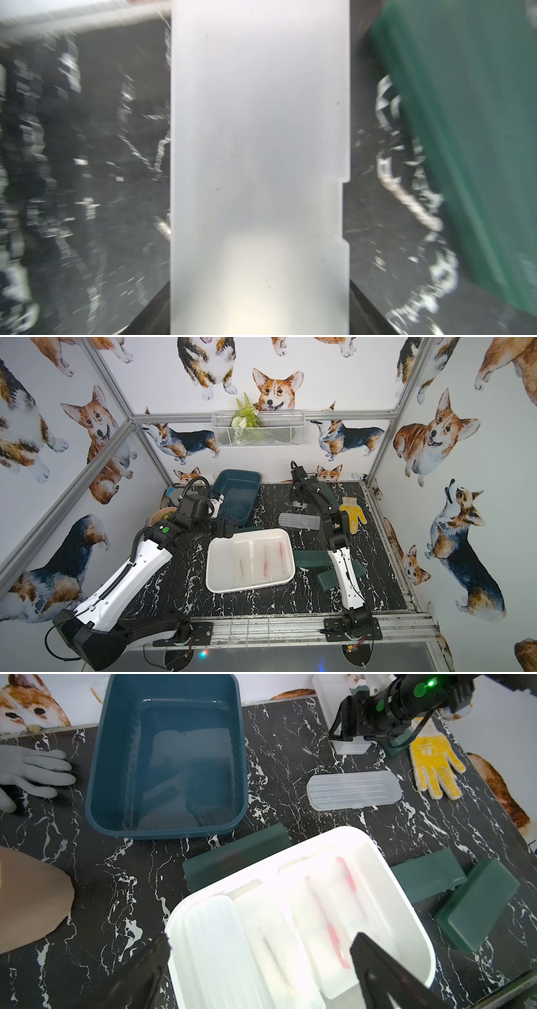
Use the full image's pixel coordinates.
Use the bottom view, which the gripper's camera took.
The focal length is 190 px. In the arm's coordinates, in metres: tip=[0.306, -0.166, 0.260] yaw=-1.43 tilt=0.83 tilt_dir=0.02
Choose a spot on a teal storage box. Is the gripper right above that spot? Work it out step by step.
Teal storage box: at (116, 761)
Where the gripper would land: (244, 920)
Gap right in the picture ≈ -0.247 m
Gap up in the picture ≈ 0.261 m
Picture right, in the arm's axes = (cos(yaw), sin(yaw)) = (cos(-1.43), sin(-1.43)) = (0.140, -0.990)
Picture up, in the arm's axes = (-sin(yaw), cos(yaw)) = (0.990, 0.140)
Move = gap right · picture right + gap up · picture up = -0.247 · (0.140, -0.990) + 0.261 · (0.990, 0.140) = (0.224, 0.281) m
Target = tip + move = (0.306, -0.166) + (0.224, 0.281) = (0.530, 0.115) m
Length of the move = √(0.224² + 0.281²) = 0.359 m
Lined up (within 0.02 m)? 0.359 ≥ 0.02, so no
